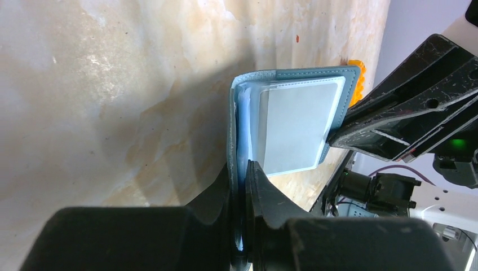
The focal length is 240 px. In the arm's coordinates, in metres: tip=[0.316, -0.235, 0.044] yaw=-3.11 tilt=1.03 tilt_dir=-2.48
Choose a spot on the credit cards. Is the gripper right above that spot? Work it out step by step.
Credit cards: at (296, 127)
Going straight down, the gripper lands at: (207, 154)
Gap right in the image ≈ 0.051 m
Gap up in the image ≈ 0.014 m
Image right, in the arm's axes = (cos(yaw), sin(yaw)) = (cos(-3.11), sin(-3.11)) = (-1.000, -0.032)
Image up, in the arm's axes = (-sin(yaw), cos(yaw)) = (0.032, -1.000)
Move = gap right × image right + gap up × image up = 0.051 × (-1.000, -0.032) + 0.014 × (0.032, -1.000) = (-0.051, -0.016) m
New position = tip + move = (0.316, -0.235) + (-0.051, -0.016) = (0.265, -0.251) m
Distance to move = √((-0.051)² + (-0.016)²) = 0.053 m
Lined up (within 0.02 m)? 0.053 ≥ 0.02, so no
